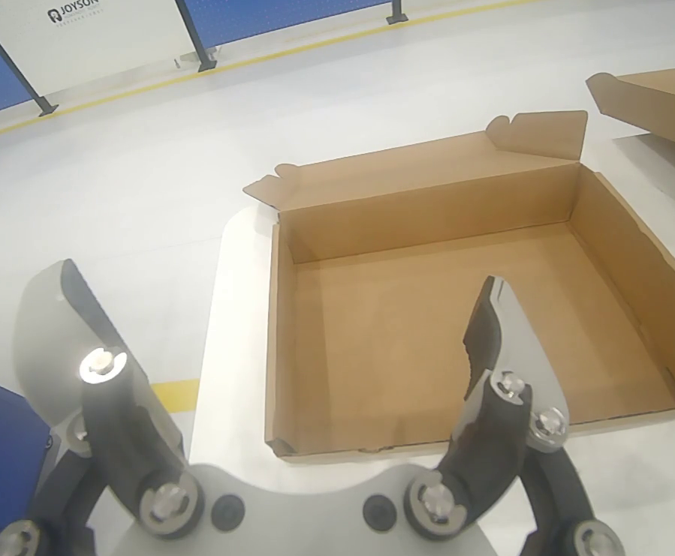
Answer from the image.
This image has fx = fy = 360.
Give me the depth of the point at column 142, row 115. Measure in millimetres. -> 2485 mm or so.
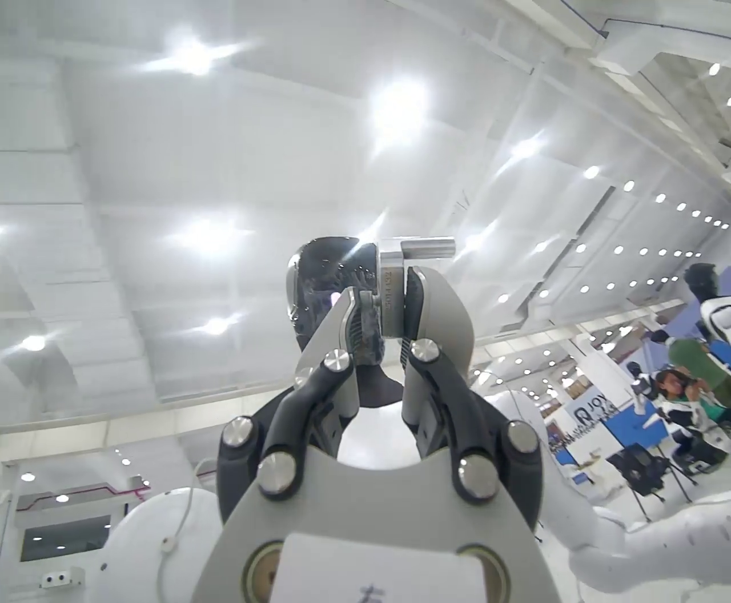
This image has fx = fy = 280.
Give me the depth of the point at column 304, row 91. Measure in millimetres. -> 2849 mm or so.
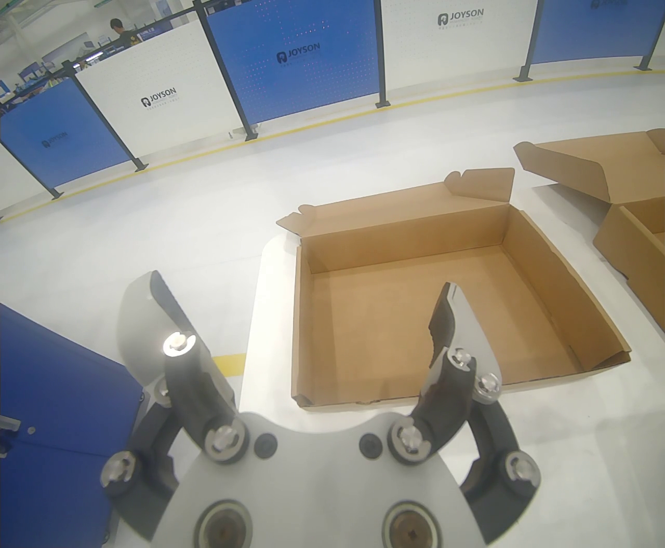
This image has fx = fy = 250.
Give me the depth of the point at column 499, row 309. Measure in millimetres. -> 315 mm or so.
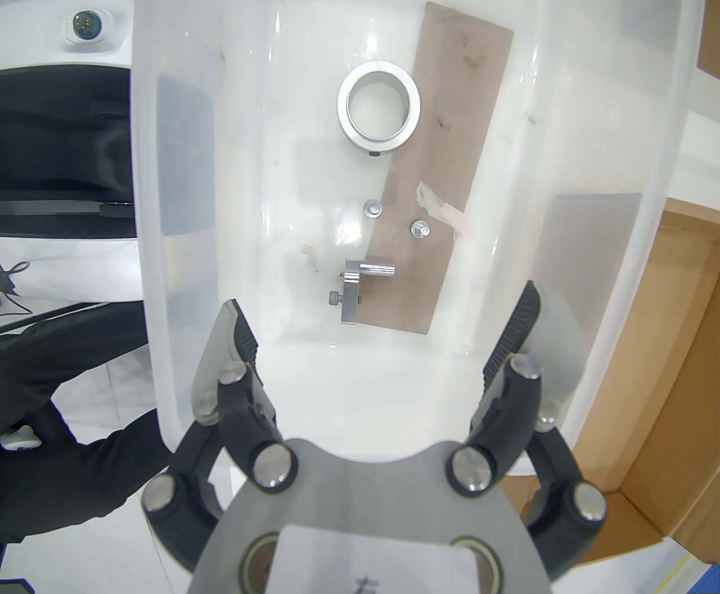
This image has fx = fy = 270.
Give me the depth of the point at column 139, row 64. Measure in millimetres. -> 78 mm or so.
